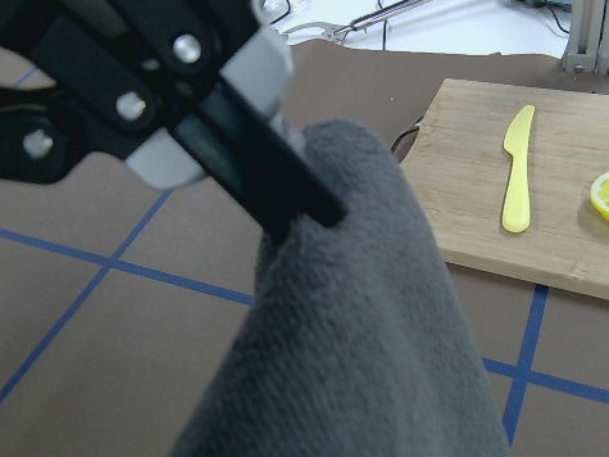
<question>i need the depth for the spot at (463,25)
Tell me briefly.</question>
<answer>37.5 inches or so.</answer>
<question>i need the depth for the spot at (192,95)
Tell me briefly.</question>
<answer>4.8 inches or so.</answer>
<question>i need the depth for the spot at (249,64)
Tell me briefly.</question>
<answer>4.7 inches or so.</answer>
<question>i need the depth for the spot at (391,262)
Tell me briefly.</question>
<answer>5.5 inches or so.</answer>
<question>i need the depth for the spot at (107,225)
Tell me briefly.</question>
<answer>25.3 inches or so.</answer>
